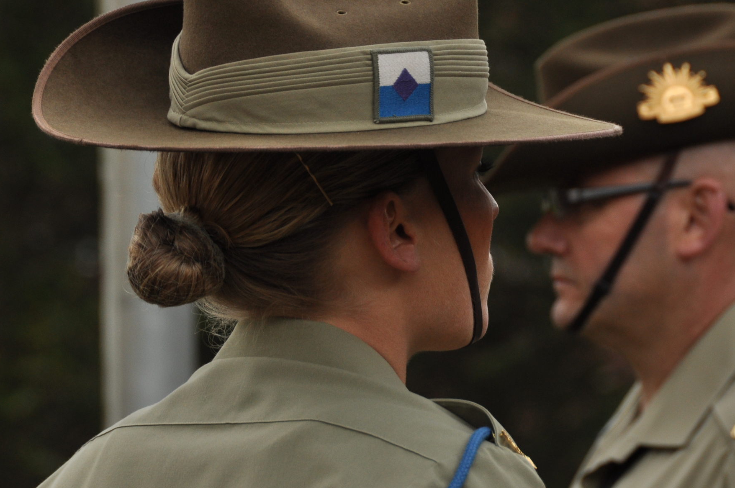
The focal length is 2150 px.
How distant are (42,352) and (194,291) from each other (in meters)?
8.57

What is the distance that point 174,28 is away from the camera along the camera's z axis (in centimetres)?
364

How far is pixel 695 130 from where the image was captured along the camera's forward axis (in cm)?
561

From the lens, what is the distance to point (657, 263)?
18.5ft

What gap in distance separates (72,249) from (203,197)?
9522mm

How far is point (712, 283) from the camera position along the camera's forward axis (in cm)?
562

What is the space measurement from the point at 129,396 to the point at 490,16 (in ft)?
20.2

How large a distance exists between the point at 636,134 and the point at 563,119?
2.44 m

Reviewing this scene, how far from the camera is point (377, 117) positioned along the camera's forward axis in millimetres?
2956

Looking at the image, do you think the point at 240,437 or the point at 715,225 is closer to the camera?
the point at 240,437

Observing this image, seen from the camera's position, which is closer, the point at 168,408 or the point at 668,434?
the point at 168,408

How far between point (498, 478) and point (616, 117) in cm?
314

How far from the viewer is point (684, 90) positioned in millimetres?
5609

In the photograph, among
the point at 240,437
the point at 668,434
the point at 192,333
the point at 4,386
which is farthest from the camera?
the point at 4,386

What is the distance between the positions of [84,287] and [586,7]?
3.10 meters

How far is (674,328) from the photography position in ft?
18.7

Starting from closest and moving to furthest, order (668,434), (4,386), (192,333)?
(668,434), (192,333), (4,386)

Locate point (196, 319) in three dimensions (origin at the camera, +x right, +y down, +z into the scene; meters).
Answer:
(-0.84, 0.37, 10.54)

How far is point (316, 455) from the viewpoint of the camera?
268 cm

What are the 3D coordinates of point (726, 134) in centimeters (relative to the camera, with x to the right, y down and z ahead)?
(95, -29, 566)

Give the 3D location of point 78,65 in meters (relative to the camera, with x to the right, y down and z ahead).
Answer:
(-0.45, -0.28, 3.40)

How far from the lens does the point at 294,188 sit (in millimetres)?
2932

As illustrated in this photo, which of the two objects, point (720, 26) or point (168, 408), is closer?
point (168, 408)
